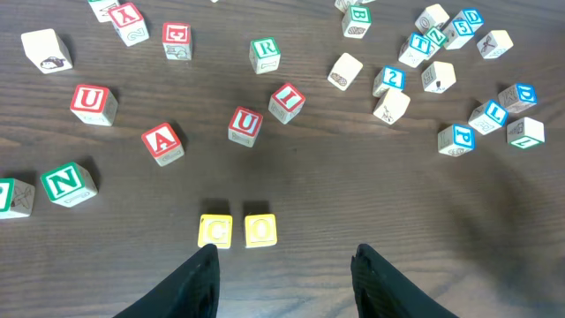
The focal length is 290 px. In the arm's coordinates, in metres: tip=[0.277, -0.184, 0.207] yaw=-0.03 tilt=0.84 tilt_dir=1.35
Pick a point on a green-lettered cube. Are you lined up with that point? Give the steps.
Green-lettered cube: pixel (16, 191)
Where the gripper would land if lowered vertically: (238, 265)
Gap right in the image ≈ -0.202 m
Gap up in the image ≈ 0.058 m
Image right, in the arm's axes = (cos(yaw), sin(yaw)) = (cos(-0.03), sin(-0.03)) = (1.000, -0.030)
Image up, in the arm's axes = (-sin(yaw), cos(yaw)) = (0.030, 1.000)
Move = gap right · image right + gap up · image up = -0.202 · (1.000, -0.030) + 0.058 · (0.030, 1.000) = (-0.200, 0.064) m
Target = tip + move = (0.277, -0.184) + (-0.200, 0.064) = (0.077, -0.120) m
Distance to move = √((-0.200)² + 0.064²) = 0.210 m
Lined up (within 0.02 m)? 0.210 ≥ 0.02, so no
